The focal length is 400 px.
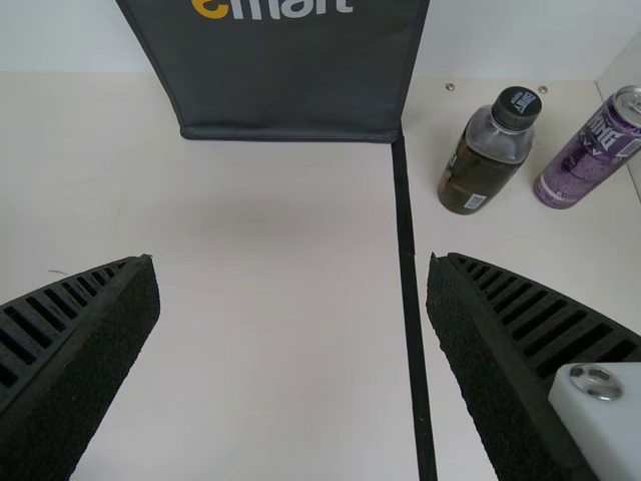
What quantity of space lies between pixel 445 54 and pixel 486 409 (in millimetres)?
598

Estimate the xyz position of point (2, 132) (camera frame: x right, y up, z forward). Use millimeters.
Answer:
(-444, 149, 543)

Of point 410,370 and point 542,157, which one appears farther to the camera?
point 542,157

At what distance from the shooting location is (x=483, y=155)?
392 mm

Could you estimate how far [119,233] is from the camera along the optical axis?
479mm

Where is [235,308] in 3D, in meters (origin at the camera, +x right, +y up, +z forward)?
(-0.096, -0.076, 0.442)

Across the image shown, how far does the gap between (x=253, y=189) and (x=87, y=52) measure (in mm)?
332

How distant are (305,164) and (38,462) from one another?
19.01 inches

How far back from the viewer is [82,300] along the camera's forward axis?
0.088 metres

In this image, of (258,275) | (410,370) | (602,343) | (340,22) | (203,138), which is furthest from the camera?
(203,138)

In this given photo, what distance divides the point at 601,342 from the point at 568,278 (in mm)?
461

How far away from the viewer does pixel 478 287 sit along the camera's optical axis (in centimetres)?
9.5

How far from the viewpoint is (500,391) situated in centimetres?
7.2

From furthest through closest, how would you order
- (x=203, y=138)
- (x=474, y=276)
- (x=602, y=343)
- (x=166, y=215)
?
(x=203, y=138)
(x=166, y=215)
(x=474, y=276)
(x=602, y=343)

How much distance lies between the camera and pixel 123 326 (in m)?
0.092

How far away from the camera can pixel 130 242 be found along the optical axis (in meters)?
0.475

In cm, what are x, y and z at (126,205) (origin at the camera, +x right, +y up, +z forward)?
(-24.6, 4.3, 49.6)

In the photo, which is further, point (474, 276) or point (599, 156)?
point (599, 156)

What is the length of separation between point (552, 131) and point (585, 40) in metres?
0.132

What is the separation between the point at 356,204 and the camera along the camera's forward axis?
50.1 cm

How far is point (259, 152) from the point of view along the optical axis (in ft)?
1.751

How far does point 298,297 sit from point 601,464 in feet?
1.316
